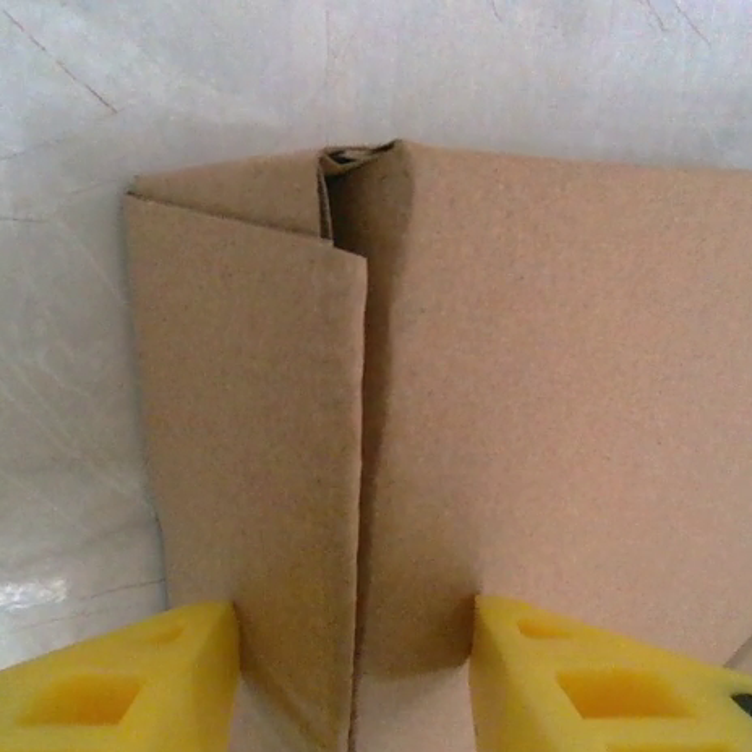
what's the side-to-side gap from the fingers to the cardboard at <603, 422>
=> right: 42 millimeters
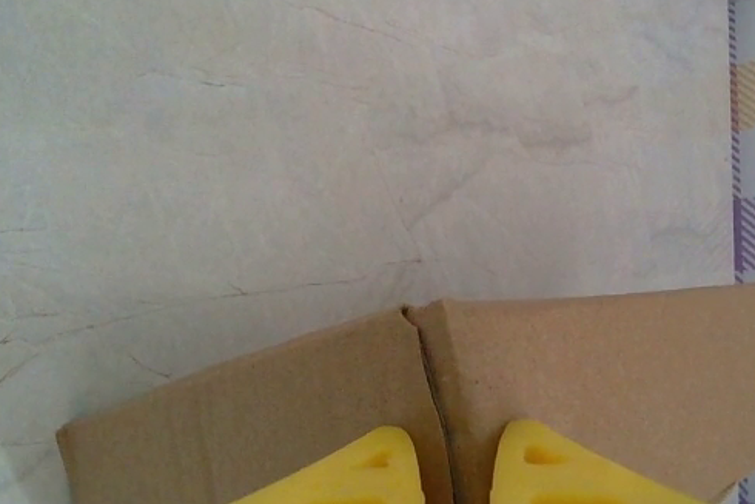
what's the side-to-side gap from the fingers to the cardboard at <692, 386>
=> right: 58 millimeters
